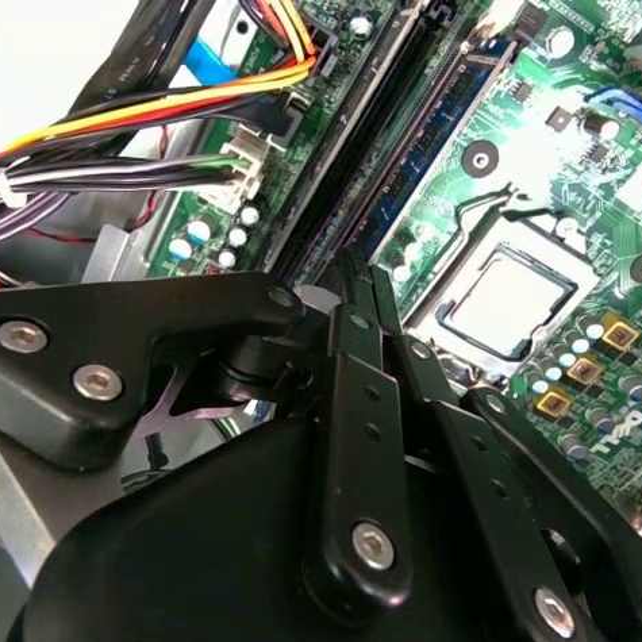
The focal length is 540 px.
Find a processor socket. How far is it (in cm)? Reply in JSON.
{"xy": [510, 283], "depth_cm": 18.8}
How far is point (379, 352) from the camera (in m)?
0.12
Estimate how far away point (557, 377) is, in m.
0.20
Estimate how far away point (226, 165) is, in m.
0.15
